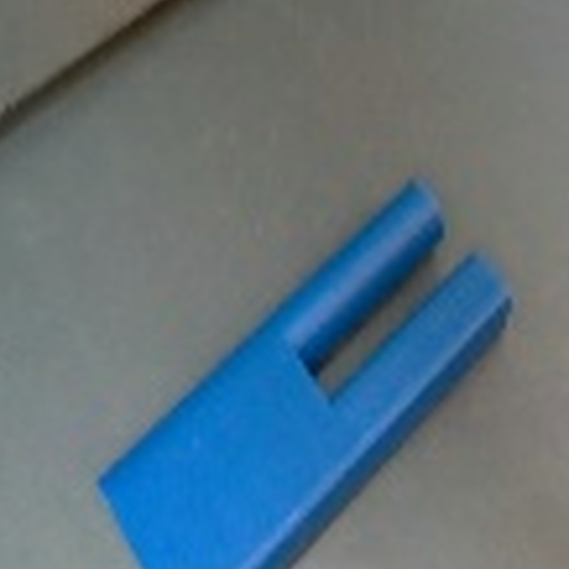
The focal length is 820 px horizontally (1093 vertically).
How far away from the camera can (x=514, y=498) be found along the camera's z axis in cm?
19.9

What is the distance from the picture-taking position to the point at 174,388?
218 millimetres

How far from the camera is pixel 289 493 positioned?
18.9 cm

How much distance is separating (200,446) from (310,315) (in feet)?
0.118

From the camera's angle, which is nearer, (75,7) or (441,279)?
(441,279)

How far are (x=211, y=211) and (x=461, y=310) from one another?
7.7 centimetres

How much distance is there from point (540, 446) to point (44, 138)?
0.158 meters

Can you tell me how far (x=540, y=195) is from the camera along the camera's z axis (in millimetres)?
232

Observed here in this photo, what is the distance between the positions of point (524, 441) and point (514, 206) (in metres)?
0.054

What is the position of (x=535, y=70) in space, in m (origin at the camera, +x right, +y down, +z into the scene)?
(0.080, -0.051, 0.250)

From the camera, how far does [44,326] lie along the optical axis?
22.8cm

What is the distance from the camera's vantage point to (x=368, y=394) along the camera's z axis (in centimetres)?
19.6

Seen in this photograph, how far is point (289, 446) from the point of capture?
0.193 meters

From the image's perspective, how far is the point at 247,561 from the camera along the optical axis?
0.184m

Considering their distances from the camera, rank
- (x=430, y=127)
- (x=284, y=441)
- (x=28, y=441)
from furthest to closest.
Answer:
(x=430, y=127)
(x=28, y=441)
(x=284, y=441)

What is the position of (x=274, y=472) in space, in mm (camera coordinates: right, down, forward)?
(-2, 32, 191)

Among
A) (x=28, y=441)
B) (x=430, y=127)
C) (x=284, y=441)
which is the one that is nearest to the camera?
(x=284, y=441)

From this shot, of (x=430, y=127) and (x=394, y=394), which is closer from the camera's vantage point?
(x=394, y=394)

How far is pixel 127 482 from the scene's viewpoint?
0.193 metres

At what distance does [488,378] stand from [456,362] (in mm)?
16

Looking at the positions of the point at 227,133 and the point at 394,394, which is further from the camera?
the point at 227,133

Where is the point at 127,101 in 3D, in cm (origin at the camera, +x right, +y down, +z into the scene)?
(-4.7, -4.2, 25.5)

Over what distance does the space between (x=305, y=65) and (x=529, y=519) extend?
124 mm
